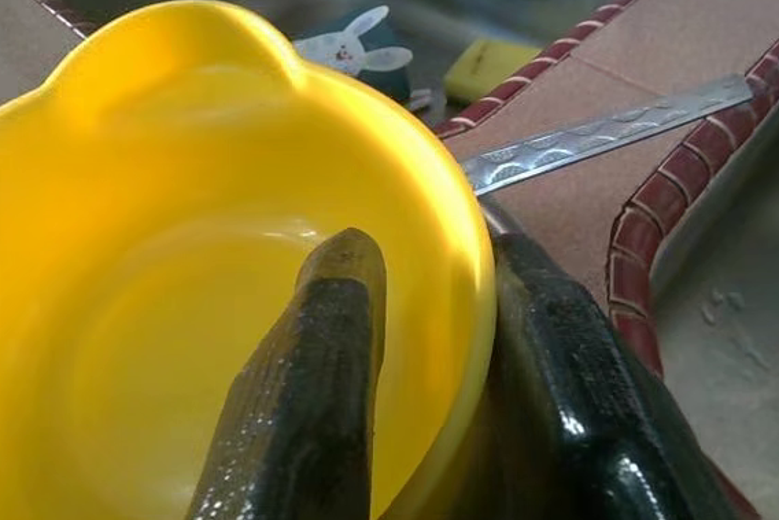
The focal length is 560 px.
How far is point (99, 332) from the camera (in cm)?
15.0
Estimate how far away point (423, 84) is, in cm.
48.6
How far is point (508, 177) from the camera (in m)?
0.194
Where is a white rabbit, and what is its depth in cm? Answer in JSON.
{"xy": [340, 51], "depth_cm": 39.9}
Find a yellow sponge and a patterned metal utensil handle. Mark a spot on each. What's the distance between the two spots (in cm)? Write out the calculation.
Yellow sponge: at (490, 61), depth: about 45.8 cm
Patterned metal utensil handle: at (538, 154), depth: about 20.1 cm
Offset in the image plane: about 11.3 cm
Depth offset = 45.8 - 20.1 = 25.7 cm
Total distance = sqrt(offset in the image plane^2 + depth offset^2) = sqrt(11.3^2 + 25.7^2) = 28.1 cm
